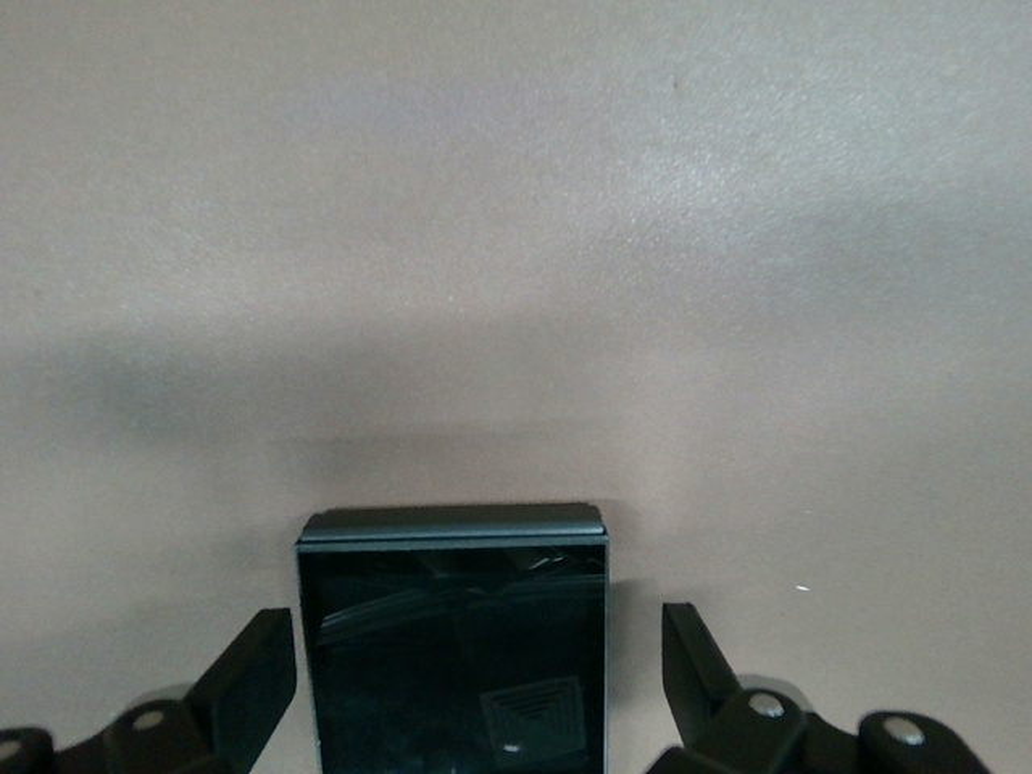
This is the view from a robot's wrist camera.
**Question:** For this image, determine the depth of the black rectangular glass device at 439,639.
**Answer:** ~15.0 cm

